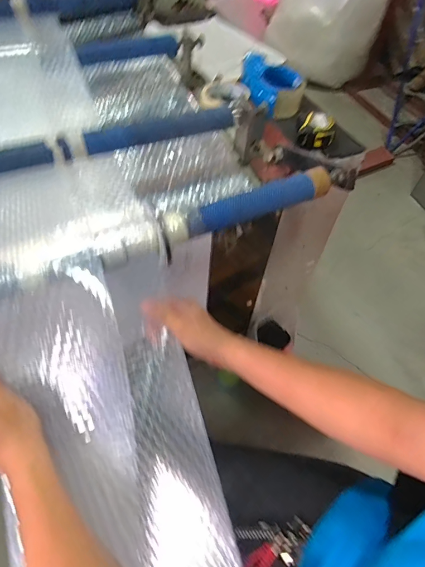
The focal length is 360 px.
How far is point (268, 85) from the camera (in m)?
0.688
